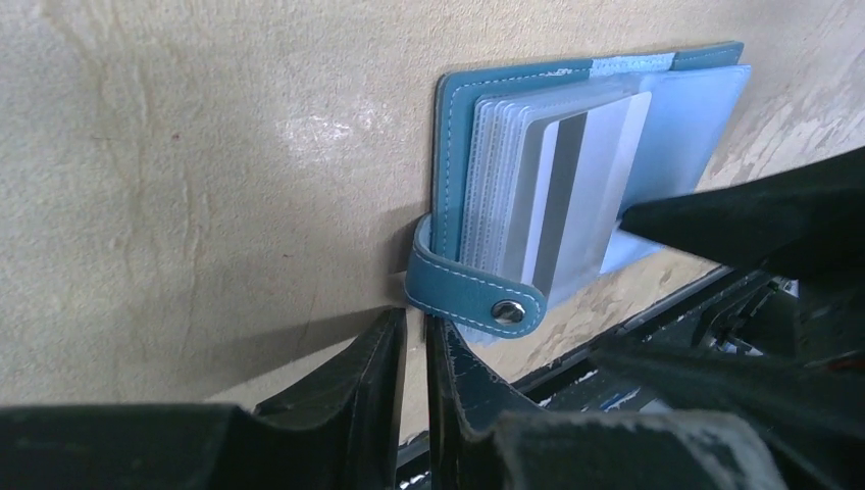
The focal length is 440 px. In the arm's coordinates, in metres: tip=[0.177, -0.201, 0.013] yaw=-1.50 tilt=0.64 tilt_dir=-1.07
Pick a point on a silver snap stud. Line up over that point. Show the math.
Silver snap stud: pixel (509, 311)
Where the gripper would land: (404, 306)
Error right in the picture ≈ 0.016 m
Error up in the picture ≈ 0.015 m
Picture right, in the arm's axes = (cos(yaw), sin(yaw)) = (cos(-1.50), sin(-1.50)) = (0.071, -0.997)
Picture up, in the arm's axes = (-sin(yaw), cos(yaw)) = (0.997, 0.071)
Move = error right × picture right + error up × picture up = 0.016 × (0.071, -0.997) + 0.015 × (0.997, 0.071) = (0.016, -0.015) m
Target = tip + move = (0.177, -0.201) + (0.016, -0.015) = (0.193, -0.216) m
Length of the move = √(0.016² + (-0.015)²) = 0.022 m
Lined up before the move (within 0.02 m)? 0.022 ≥ 0.02, so no
